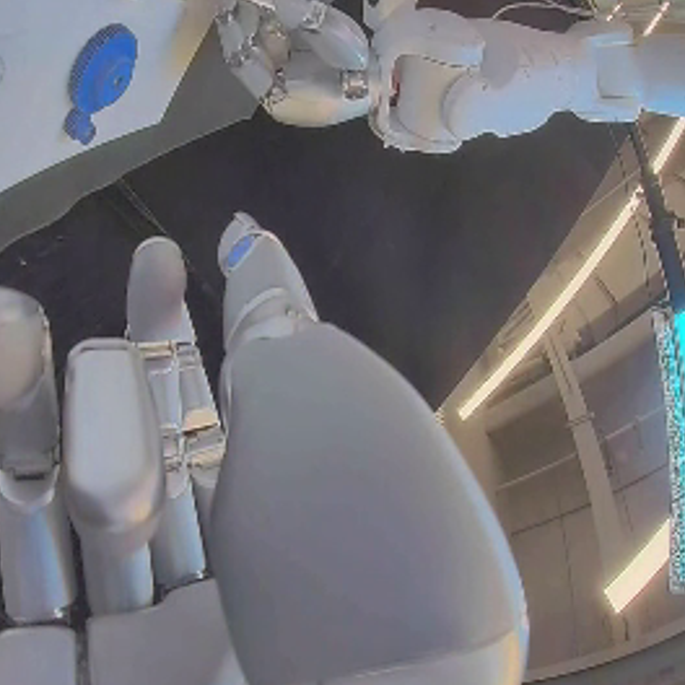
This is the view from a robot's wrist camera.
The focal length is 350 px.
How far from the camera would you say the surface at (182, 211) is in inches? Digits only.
38.4

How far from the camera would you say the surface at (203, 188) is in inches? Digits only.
38.3

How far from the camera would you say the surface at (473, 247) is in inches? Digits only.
47.9

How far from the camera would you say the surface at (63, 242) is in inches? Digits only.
25.0

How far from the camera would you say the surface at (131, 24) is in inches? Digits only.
7.5

